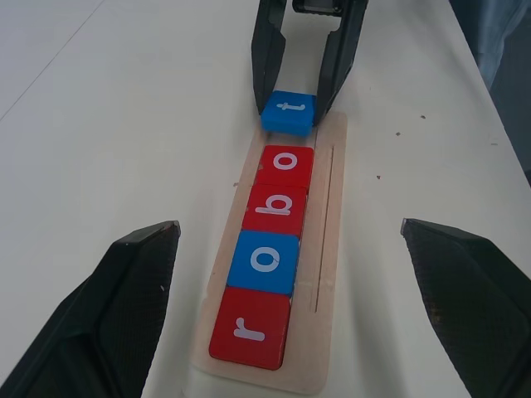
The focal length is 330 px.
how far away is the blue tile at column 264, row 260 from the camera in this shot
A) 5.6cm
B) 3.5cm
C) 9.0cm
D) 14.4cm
D) 14.4cm
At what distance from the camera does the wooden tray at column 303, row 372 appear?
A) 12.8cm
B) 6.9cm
A) 12.8cm
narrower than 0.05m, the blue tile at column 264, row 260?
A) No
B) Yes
B) Yes
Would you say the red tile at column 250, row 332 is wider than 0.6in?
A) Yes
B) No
A) Yes
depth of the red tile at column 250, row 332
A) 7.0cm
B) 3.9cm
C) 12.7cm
C) 12.7cm
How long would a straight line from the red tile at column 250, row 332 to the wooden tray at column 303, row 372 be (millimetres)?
27mm
